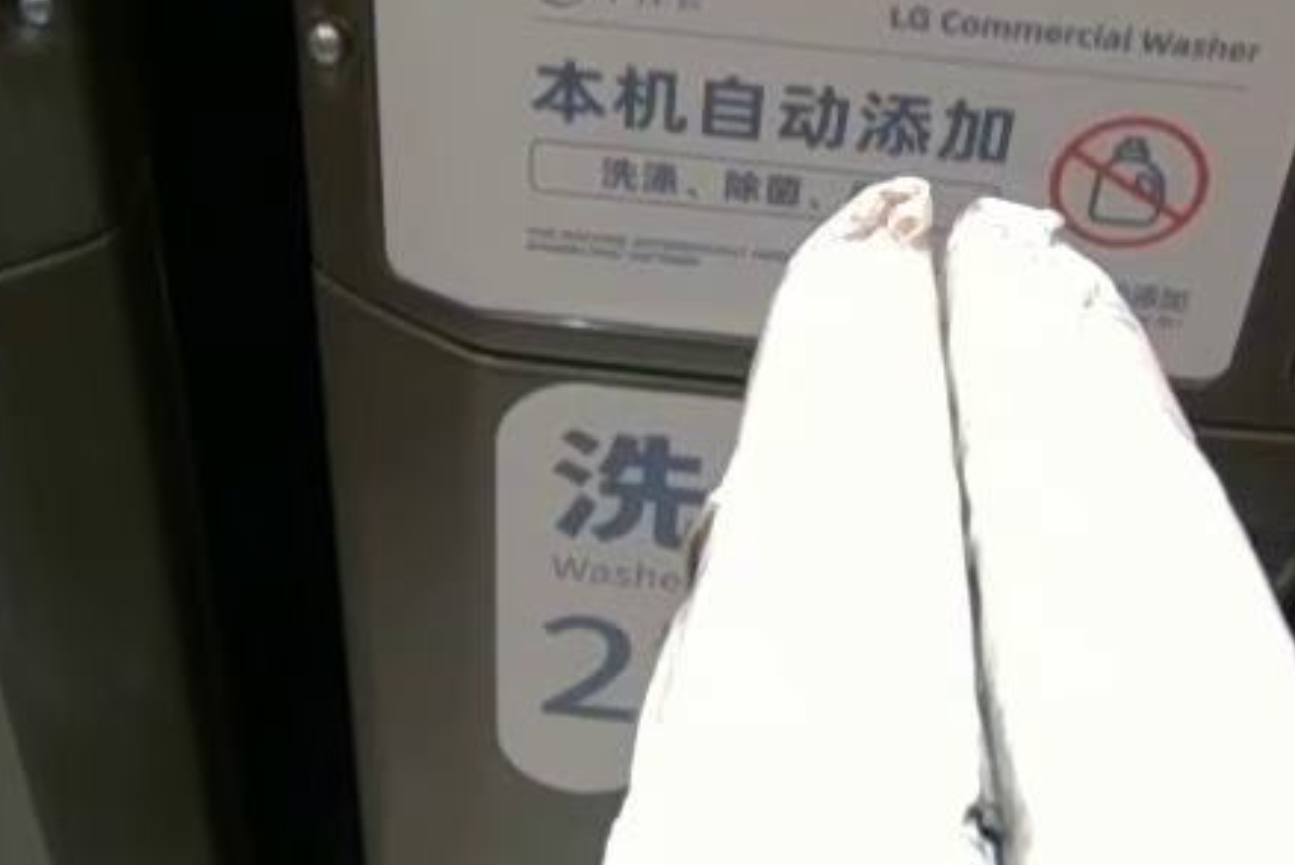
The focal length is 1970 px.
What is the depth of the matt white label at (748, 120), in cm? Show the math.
Physical span ≈ 19.1 cm
Edge pixels: (377, 75), (1282, 185)
Span in the image = √((1282 − 377)² + (185 − 75)²) = 912 px
Distance from the camera = focal length × physical span / span in the image = 1970 × 19.1 / 912 = 41.3 cm
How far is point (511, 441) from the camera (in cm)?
46.6
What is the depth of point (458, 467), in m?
0.477
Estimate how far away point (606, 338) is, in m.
0.444
